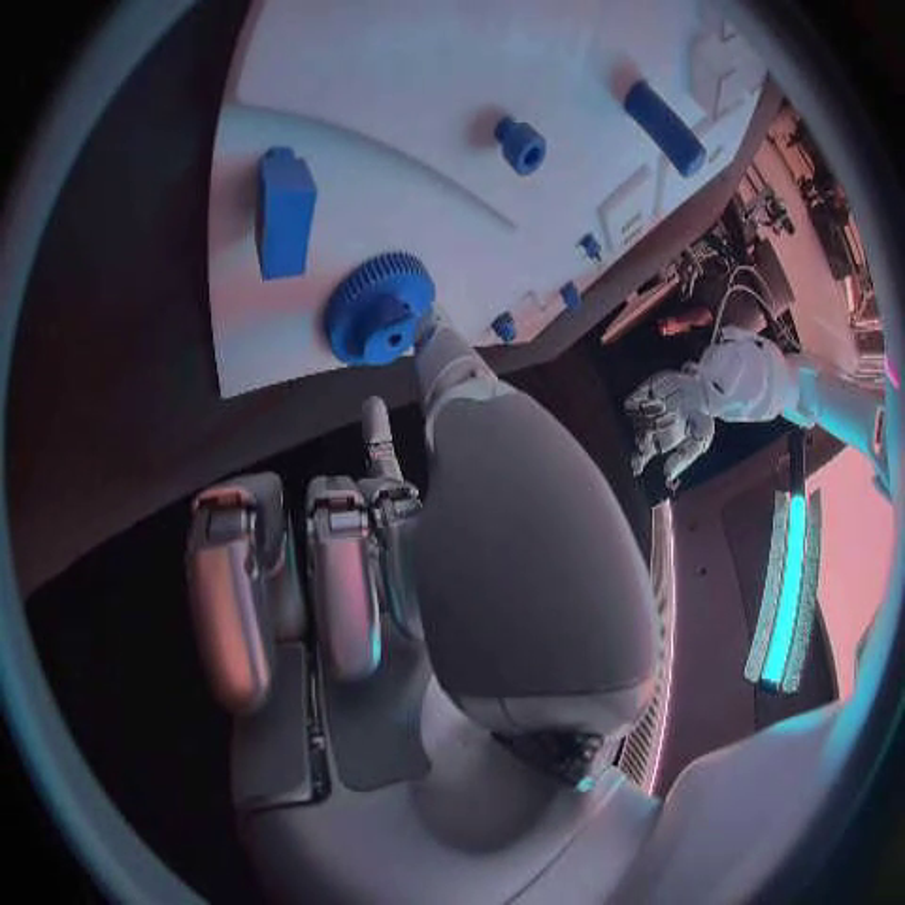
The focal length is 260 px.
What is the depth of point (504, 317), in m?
0.23
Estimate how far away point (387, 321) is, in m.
0.11
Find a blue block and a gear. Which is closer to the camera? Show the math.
Blue block: pixel (285, 210), depth ≈ 4.2 cm
Gear: pixel (381, 308), depth ≈ 11.1 cm
Depths: 4.2 < 11.1
Answer: blue block
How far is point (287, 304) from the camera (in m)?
0.09
